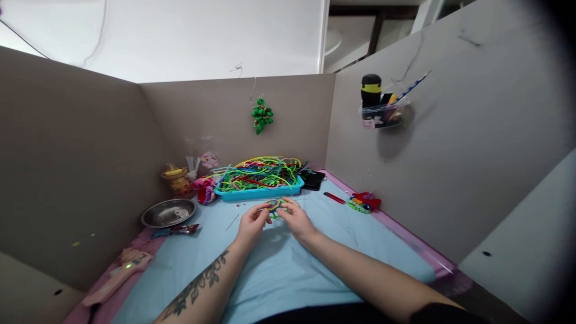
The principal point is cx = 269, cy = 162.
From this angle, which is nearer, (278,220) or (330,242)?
(330,242)

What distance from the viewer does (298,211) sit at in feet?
1.20

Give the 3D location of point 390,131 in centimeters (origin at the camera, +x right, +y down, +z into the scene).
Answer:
(33.5, -11.4, 39.1)

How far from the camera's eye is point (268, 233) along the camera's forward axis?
16.22 inches

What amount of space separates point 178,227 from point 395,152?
69.2 centimetres

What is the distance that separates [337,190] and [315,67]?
2.07 metres

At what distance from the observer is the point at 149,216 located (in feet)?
1.54

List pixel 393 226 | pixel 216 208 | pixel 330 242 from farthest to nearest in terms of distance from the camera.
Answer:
pixel 216 208 > pixel 393 226 > pixel 330 242

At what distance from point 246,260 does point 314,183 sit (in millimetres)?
459

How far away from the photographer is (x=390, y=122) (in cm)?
34.3

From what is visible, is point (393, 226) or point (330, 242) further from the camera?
point (393, 226)

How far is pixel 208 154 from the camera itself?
679 millimetres

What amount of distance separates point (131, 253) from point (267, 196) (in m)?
0.42

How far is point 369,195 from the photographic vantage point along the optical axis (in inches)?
19.46

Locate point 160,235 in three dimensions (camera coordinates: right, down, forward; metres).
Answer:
(-0.328, 0.295, 0.427)

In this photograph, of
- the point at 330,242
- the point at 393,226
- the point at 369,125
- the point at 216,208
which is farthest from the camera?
the point at 216,208

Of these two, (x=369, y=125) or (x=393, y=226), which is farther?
(x=393, y=226)

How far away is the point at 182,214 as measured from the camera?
1.689ft

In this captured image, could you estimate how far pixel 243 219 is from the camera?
35.5 cm

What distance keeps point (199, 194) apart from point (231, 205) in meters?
0.16

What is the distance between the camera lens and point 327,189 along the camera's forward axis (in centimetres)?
62.9

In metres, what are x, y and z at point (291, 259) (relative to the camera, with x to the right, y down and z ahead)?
(0.051, 0.296, 0.325)

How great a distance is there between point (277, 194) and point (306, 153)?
573mm
